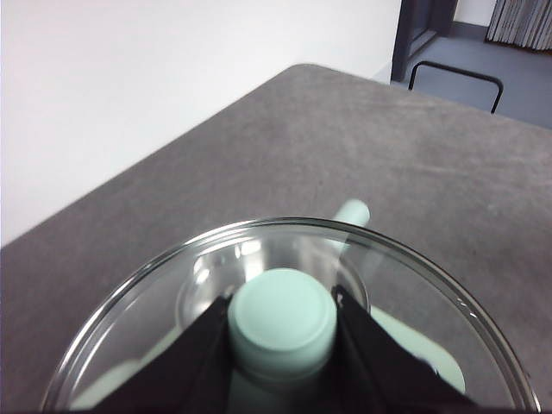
I'd like to know the distance between pixel column 40, row 379 and pixel column 502, row 21. (in cm) Tell me briefly.
Best guess: 340.3cm.

Work out which of pixel column 466, row 196 and pixel column 44, row 112 is closer to the camera. Tell me briefly.
Pixel column 44, row 112.

Which is closest to the camera between pixel column 11, row 245 and pixel column 338, row 50? Tell me briefly.
pixel column 11, row 245

